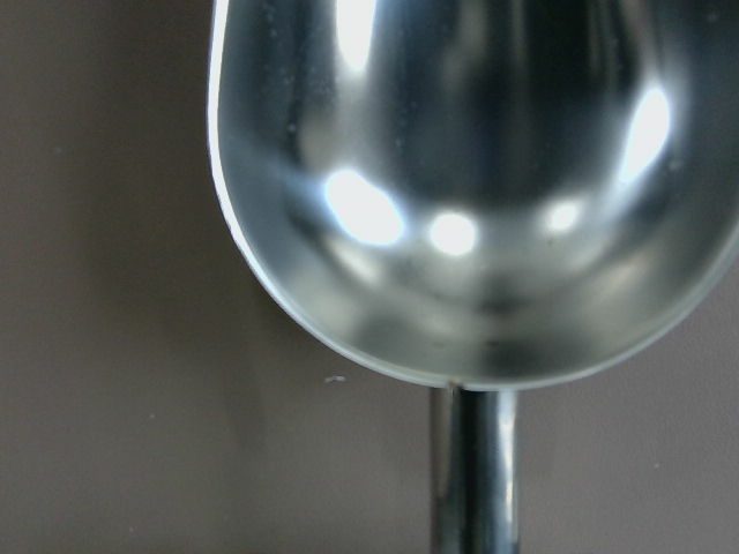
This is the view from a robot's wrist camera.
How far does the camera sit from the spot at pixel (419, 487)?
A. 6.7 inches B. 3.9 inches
A.

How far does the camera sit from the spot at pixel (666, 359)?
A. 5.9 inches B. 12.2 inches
A.

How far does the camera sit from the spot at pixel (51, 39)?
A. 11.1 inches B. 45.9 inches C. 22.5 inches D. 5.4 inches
D.

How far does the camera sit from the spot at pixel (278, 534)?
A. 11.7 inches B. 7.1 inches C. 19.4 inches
B.

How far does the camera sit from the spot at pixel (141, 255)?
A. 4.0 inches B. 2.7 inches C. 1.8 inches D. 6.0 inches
D.

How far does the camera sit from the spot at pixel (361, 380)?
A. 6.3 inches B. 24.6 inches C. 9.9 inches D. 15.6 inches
A.

